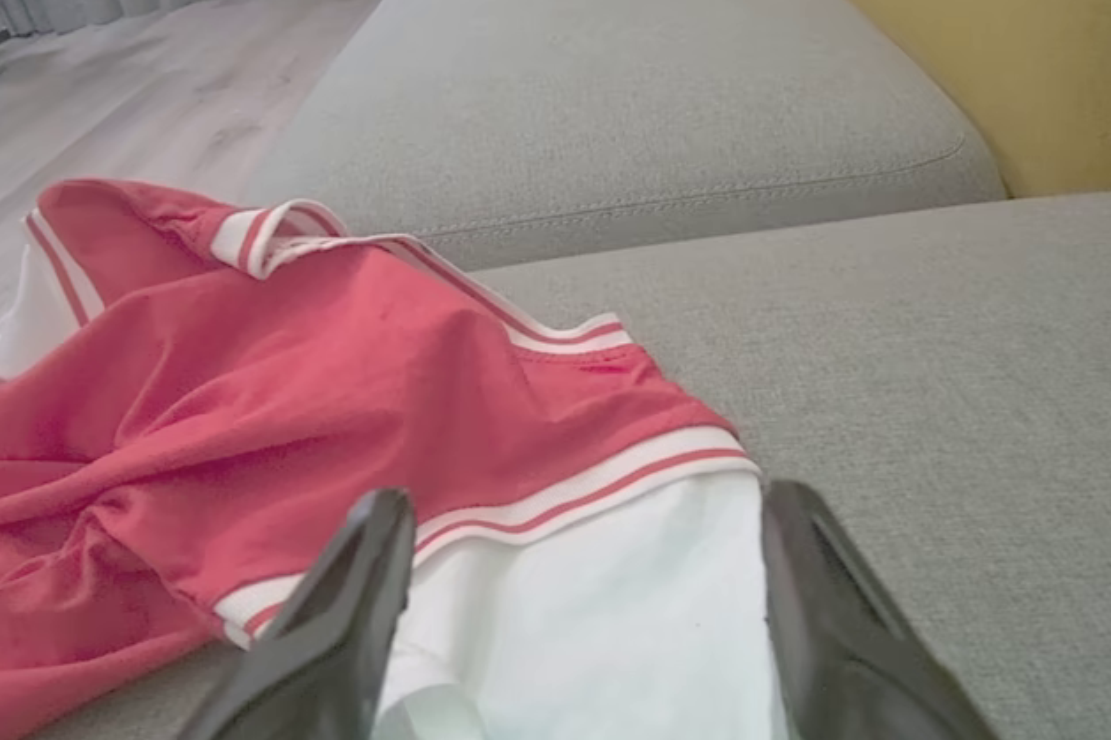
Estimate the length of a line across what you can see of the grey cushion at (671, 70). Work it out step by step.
True size ≈ 49.5 cm
Endpoints: (292, 121), (890, 42)
Size in pixels = √((890 - 292)² + (121 - 42)²) = 603 px
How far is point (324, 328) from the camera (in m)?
0.275
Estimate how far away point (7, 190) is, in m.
1.883
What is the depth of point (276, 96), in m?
2.148
